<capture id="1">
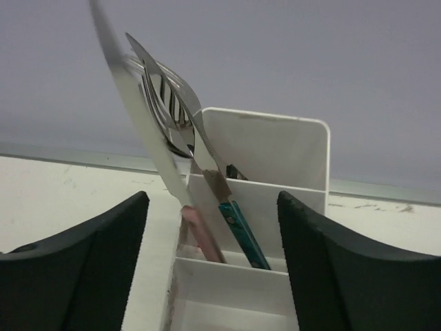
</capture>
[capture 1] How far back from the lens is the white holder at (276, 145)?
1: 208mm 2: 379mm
1
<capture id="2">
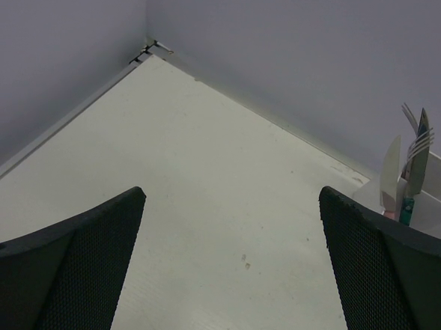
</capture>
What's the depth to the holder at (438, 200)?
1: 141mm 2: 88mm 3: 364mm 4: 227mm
3
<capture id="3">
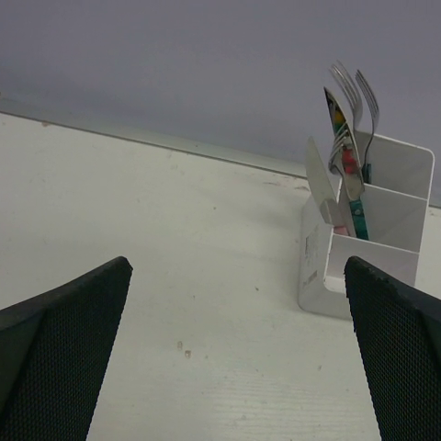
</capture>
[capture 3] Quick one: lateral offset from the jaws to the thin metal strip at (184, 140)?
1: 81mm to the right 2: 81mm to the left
2
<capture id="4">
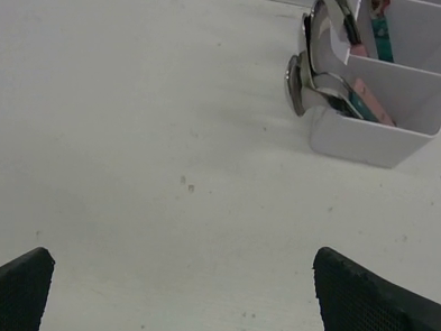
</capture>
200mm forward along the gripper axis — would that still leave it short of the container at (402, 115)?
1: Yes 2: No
1
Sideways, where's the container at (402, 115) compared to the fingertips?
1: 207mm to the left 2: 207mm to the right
2
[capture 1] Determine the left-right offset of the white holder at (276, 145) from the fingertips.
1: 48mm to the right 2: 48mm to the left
1
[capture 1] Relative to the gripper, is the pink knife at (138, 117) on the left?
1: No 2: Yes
2
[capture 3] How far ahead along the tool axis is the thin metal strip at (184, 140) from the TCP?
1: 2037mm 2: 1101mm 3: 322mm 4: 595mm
3
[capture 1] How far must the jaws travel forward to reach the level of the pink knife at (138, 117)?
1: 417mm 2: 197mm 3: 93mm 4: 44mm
4
